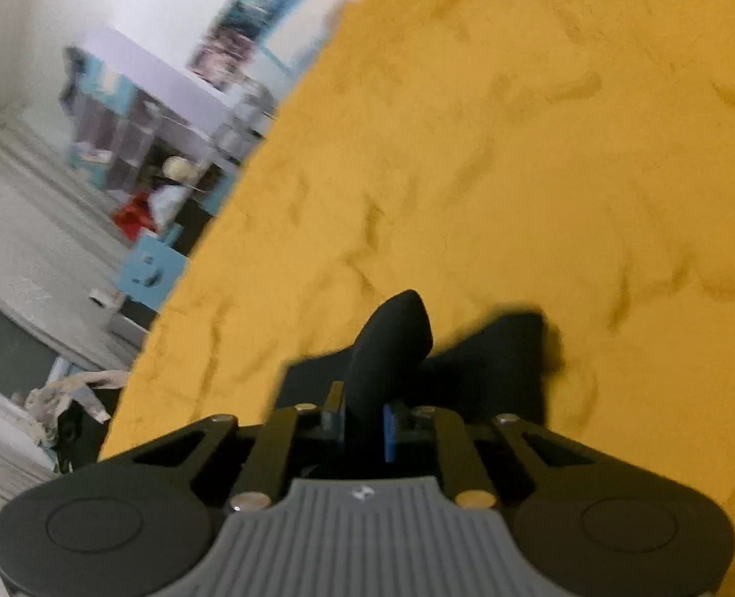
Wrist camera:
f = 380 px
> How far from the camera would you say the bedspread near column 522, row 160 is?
25.5cm
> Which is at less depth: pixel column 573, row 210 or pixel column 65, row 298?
pixel column 573, row 210
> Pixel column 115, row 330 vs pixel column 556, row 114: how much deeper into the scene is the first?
195.1cm
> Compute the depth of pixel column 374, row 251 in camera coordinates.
35.8cm
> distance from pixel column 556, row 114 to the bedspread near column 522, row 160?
5.3cm
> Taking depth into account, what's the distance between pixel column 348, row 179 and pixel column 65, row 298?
260.8cm
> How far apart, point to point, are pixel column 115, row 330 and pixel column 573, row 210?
272.4cm
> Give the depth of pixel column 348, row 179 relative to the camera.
54.0cm
